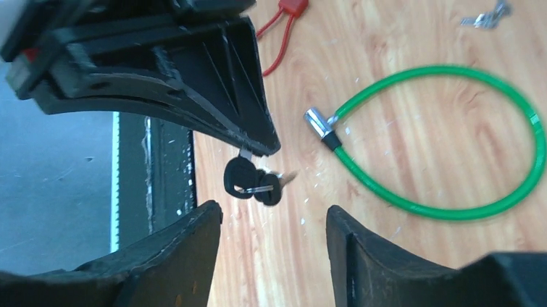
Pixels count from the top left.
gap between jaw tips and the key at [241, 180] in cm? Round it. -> Something like 4 centimeters.
